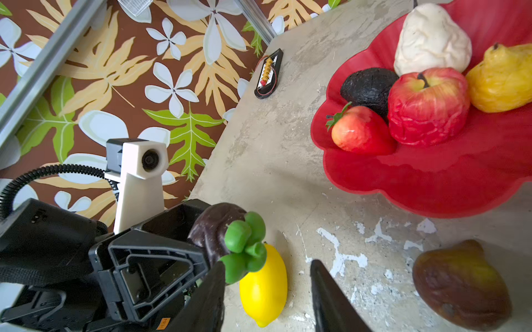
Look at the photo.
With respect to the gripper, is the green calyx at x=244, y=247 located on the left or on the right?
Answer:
left
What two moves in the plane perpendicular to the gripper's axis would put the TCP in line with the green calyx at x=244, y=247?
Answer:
0.014m left, then 0.027m down
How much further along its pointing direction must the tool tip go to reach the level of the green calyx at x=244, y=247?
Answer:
~0.038m
